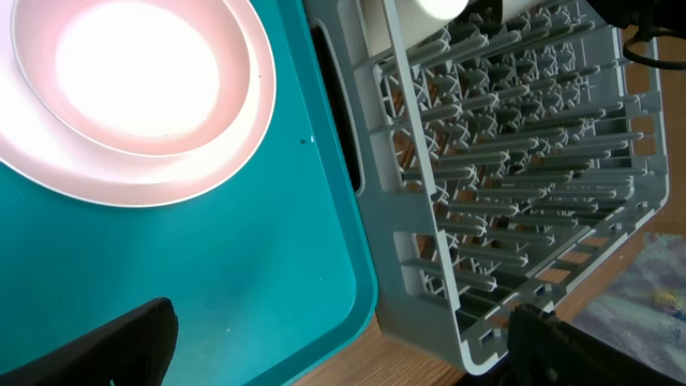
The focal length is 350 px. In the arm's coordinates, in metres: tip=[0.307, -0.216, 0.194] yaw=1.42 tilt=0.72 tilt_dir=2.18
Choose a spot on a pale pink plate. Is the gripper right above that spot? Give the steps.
Pale pink plate: pixel (99, 175)
Spot straight below the gripper: (200, 239)
Offset right in the image ≈ -0.066 m
Offset up in the image ≈ 0.046 m
Image right, in the arm's axes = (cos(yaw), sin(yaw)) = (cos(1.42), sin(1.42)) = (0.150, 0.989)
Image up, in the arm's axes = (-sin(yaw), cos(yaw)) = (-0.989, 0.150)
Move = offset right × image right + offset up × image up = -0.066 × (0.150, 0.989) + 0.046 × (-0.989, 0.150) = (-0.055, -0.058) m
Goal = tip + move = (0.307, -0.216) + (-0.055, -0.058) = (0.252, -0.274) m
Length of the move = √((-0.055)² + (-0.058)²) = 0.080 m
Lined up (within 0.02 m)? 0.080 ≥ 0.02, so no
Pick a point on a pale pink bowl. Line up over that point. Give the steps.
Pale pink bowl: pixel (39, 42)
Spot straight below the gripper: (200, 239)
Offset right in the image ≈ -0.097 m
Offset up in the image ≈ 0.125 m
Image right, in the arm's axes = (cos(yaw), sin(yaw)) = (cos(1.42), sin(1.42)) = (0.150, 0.989)
Image up, in the arm's axes = (-sin(yaw), cos(yaw)) = (-0.989, 0.150)
Move = offset right × image right + offset up × image up = -0.097 × (0.150, 0.989) + 0.125 × (-0.989, 0.150) = (-0.138, -0.077) m
Goal = tip + move = (0.307, -0.216) + (-0.138, -0.077) = (0.169, -0.293) m
Length of the move = √((-0.138)² + (-0.077)²) = 0.158 m
Lined up before moving (within 0.02 m)? 0.158 ≥ 0.02, so no
